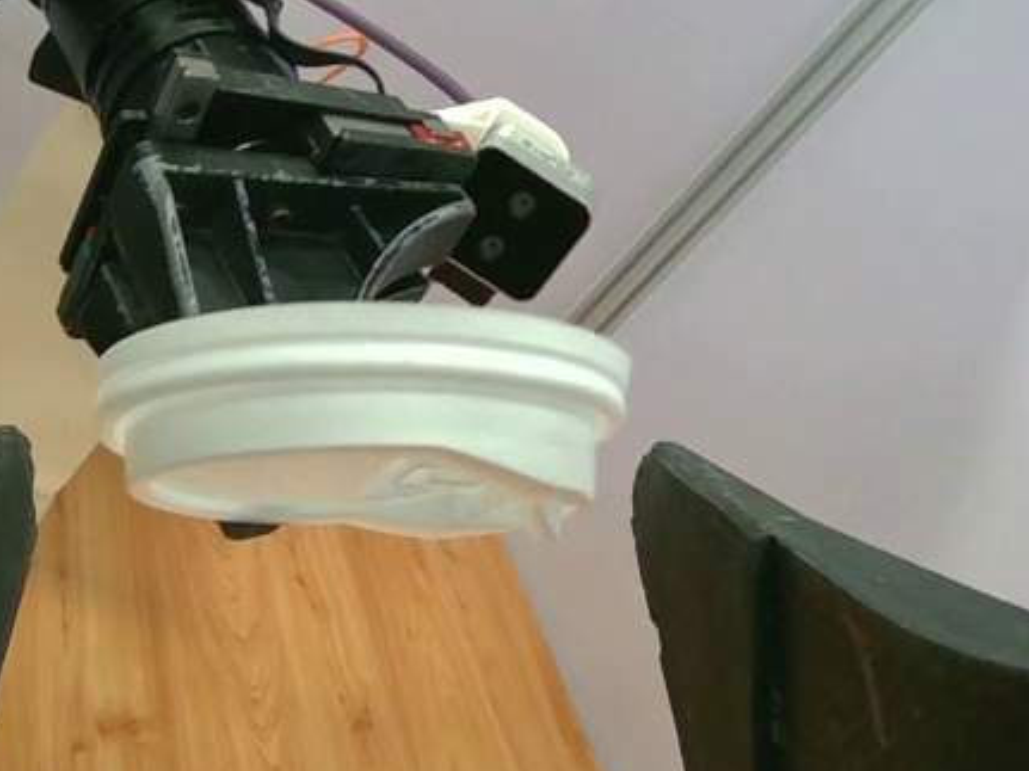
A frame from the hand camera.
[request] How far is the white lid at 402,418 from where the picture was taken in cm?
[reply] 13.6
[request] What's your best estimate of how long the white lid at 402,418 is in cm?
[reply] 7.7
